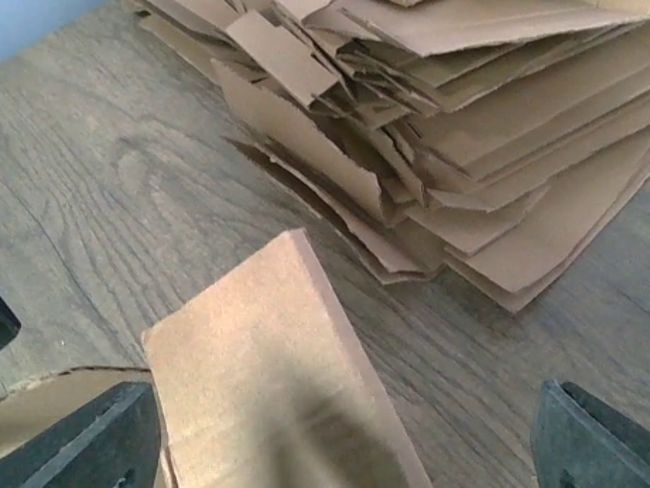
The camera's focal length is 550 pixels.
The scene depth at point (9,361) is 0.393 meters.
Point (636,369) is at a depth of 0.328 meters.
Along the optical axis, point (178,202) is offset behind point (245,368) by 0.321 meters.
